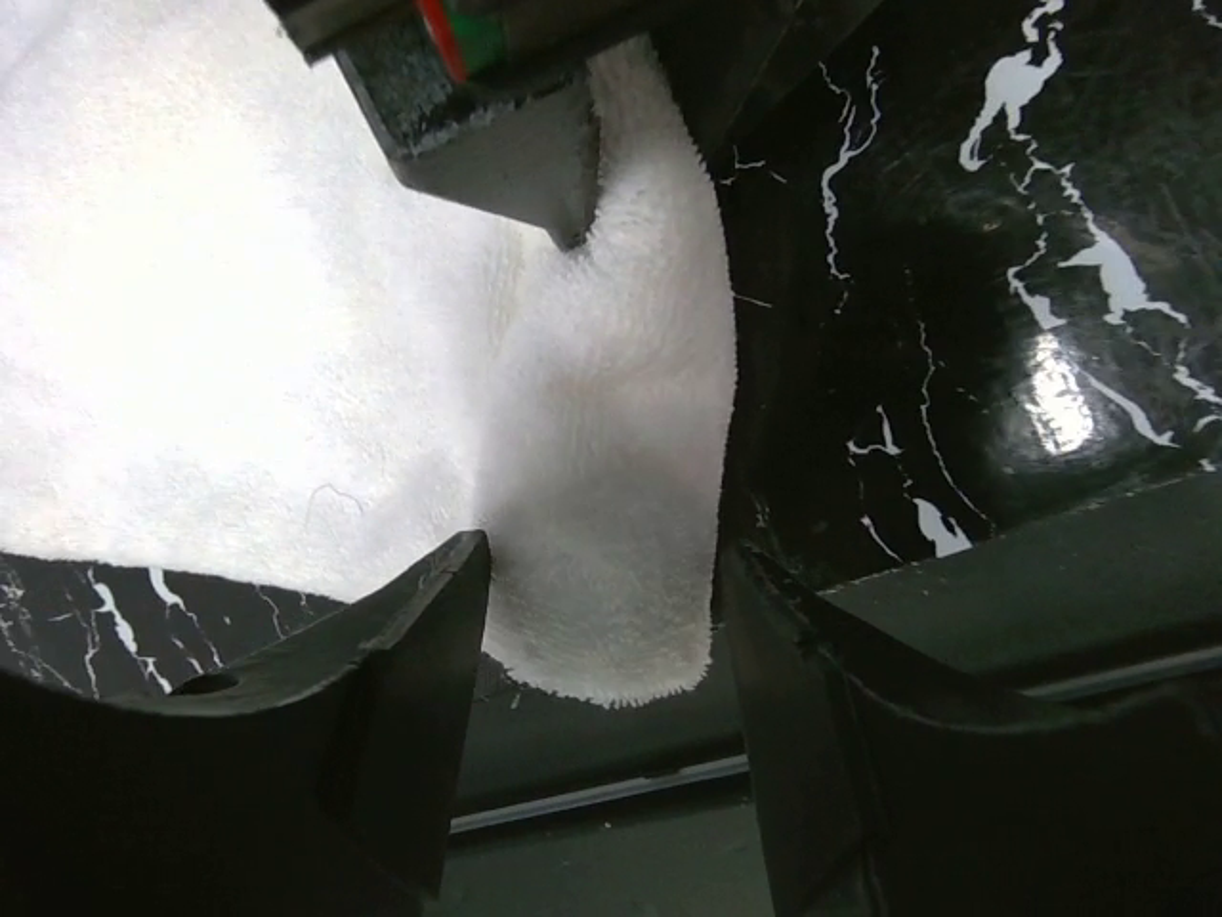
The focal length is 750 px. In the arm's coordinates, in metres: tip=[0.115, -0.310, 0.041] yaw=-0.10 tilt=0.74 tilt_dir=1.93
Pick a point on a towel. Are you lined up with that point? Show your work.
Towel: at (287, 367)
Going straight down, the gripper lands at: (607, 559)
Gap right in the image ~ -0.092 m
Gap up in the image ~ 0.034 m
Image right, in the arm's axes = (cos(yaw), sin(yaw)) = (cos(-0.10), sin(-0.10)) = (0.995, -0.100)
Image up, in the arm's axes = (-sin(yaw), cos(yaw)) = (0.100, 0.995)
Move = gap right * image right + gap up * image up = -0.092 * (0.995, -0.100) + 0.034 * (0.100, 0.995) = (-0.088, 0.043) m
Goal = tip + move = (0.115, -0.310) + (-0.088, 0.043) = (0.027, -0.267) m
Distance to move = sqrt((-0.088)**2 + 0.043**2) = 0.098 m
Lined up (within 0.02 m)? 0.098 >= 0.02, so no
